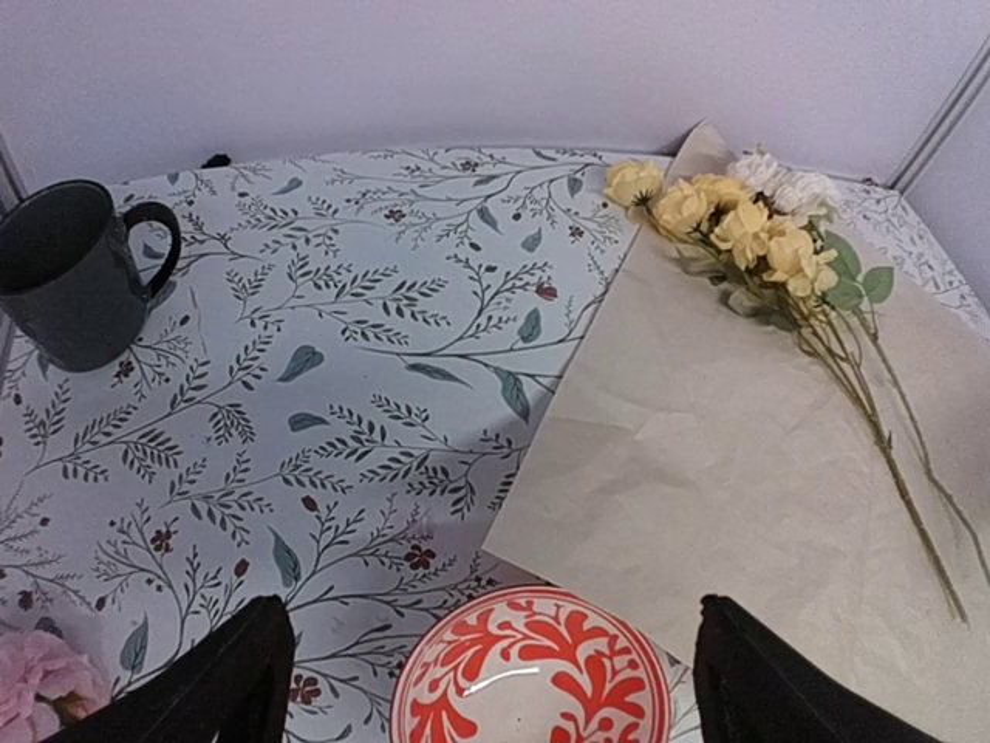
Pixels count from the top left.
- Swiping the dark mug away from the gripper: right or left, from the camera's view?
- left
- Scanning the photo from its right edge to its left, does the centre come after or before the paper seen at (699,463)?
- after
